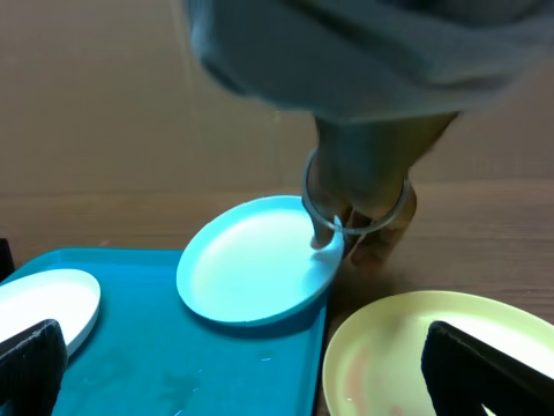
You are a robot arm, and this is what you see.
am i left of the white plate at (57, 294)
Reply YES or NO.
NO
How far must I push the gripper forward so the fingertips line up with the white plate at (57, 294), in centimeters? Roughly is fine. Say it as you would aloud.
twenty-eight centimetres
